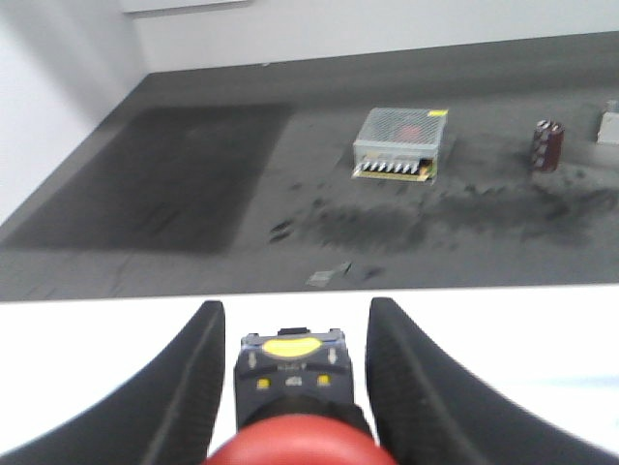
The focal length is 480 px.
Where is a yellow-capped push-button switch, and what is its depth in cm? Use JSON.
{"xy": [280, 348], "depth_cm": 11.2}
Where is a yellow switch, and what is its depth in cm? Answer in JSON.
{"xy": [323, 378], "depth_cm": 10.2}
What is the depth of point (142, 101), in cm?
92.4
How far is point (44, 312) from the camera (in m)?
0.427
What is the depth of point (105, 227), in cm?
56.1
